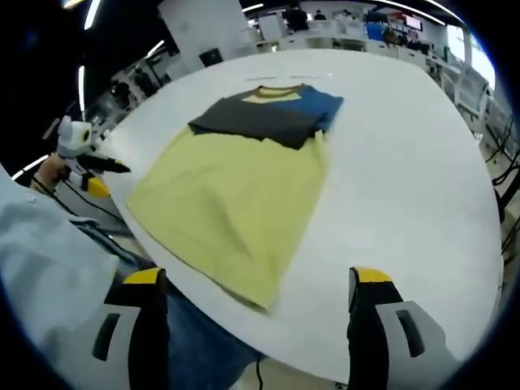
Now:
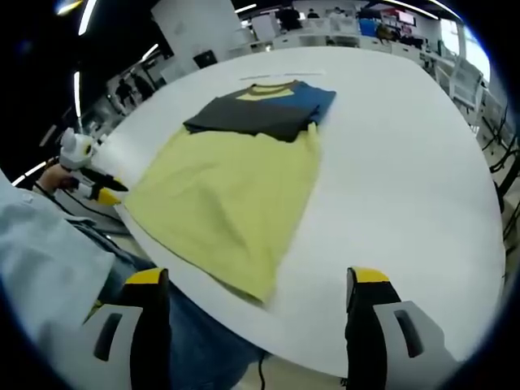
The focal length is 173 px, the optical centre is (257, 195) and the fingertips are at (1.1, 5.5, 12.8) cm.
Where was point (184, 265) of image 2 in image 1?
[187, 269]
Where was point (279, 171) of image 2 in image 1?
[284, 179]
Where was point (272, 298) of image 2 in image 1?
[275, 305]
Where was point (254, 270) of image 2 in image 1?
[258, 277]
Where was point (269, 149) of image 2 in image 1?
[275, 155]
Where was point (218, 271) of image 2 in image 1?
[221, 277]
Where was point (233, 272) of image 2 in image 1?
[236, 278]
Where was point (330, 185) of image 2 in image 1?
[336, 193]
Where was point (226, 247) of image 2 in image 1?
[229, 252]
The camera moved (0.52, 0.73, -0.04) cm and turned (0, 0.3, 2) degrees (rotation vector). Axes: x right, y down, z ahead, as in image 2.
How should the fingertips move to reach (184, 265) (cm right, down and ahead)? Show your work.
Match in image 1: (187, 269)
Lens distortion: too large to triangulate
Depth ~ 17.9 cm
Right of the camera ~ -8.5 cm
Down from the camera ~ 8.2 cm
Offset = (right, down, depth) - fingertips = (-8.5, 8.2, 17.9) - (1.1, 5.5, 12.8) = (-9.6, 2.7, 5.1) cm
Between the fingers? no
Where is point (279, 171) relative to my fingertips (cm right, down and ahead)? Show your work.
Match in image 1: (284, 179)
Lens distortion: small
Without the rotation = (284, 179) rotated by (0, -0.3, -2) degrees = (282, 178)
Disparity in y = 178 - 171 = 7 px, too small to triangulate
Depth ~ 21.1 cm
Right of the camera = (x - centre x) * depth / focal length = (279 - 257) * 21.1 / 173 = 2.7 cm
Down from the camera = (y - centre y) * depth / focal length = (171 - 195) * 21.1 / 173 = -2.9 cm
Offset = (right, down, depth) - fingertips = (2.7, -2.9, 21.1) - (1.1, 5.5, 12.8) = (1.6, -8.4, 8.3) cm
Between the fingers? no
